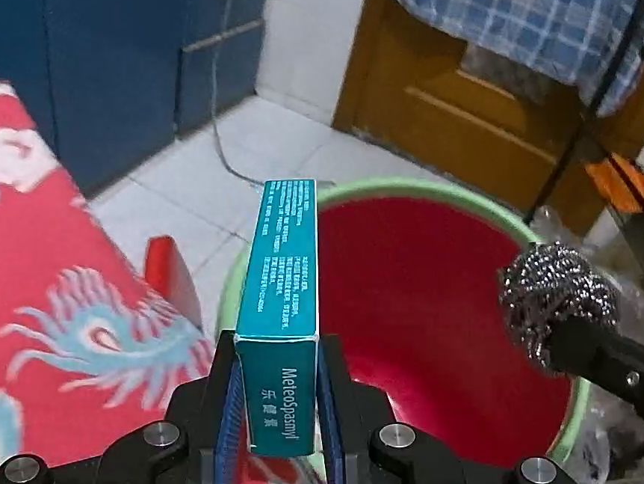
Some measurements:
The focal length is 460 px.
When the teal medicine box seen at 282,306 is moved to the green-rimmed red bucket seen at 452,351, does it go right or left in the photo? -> right
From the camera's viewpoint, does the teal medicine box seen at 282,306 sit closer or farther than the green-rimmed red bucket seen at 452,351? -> closer
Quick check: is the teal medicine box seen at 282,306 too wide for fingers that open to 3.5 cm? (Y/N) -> N
